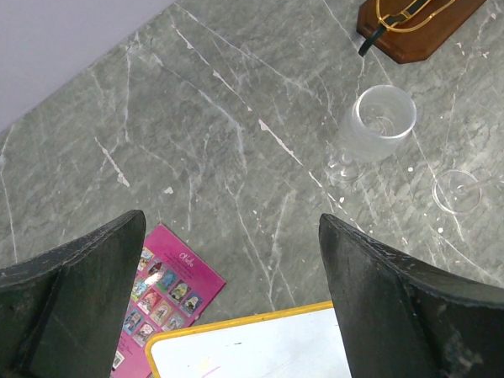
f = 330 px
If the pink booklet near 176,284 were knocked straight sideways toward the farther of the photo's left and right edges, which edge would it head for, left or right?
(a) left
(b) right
b

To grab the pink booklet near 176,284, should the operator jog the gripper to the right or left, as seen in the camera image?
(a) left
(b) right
a

